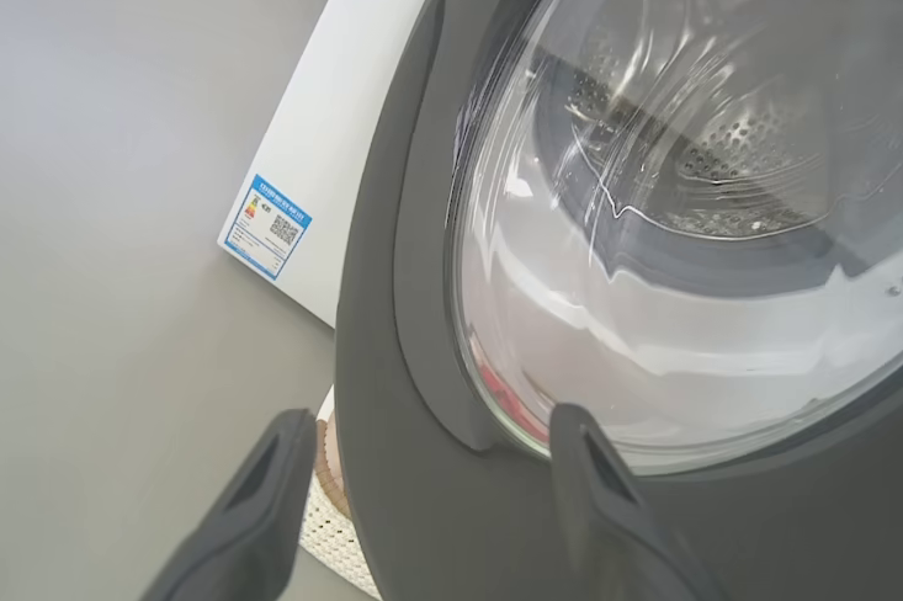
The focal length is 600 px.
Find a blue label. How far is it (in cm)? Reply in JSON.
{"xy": [267, 228], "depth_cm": 65.8}
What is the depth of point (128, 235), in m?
0.650
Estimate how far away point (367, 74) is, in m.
0.506
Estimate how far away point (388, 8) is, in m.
0.466
